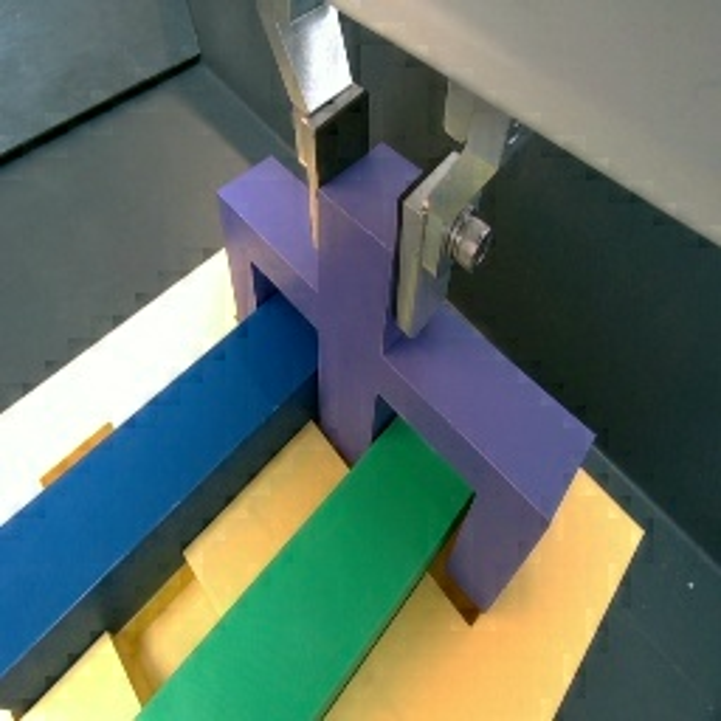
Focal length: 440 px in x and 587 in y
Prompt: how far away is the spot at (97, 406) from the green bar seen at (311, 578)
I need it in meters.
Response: My estimate is 0.126m.

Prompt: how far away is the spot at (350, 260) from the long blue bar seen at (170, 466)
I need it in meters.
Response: My estimate is 0.092m.

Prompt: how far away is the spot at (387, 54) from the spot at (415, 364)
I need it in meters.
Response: My estimate is 0.207m.

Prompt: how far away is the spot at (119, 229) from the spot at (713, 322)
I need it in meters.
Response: My estimate is 0.376m.

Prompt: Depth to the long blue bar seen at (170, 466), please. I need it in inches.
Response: Looks like 6.5in.

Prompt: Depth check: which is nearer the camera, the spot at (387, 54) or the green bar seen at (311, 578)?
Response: The green bar seen at (311, 578) is closer to the camera.

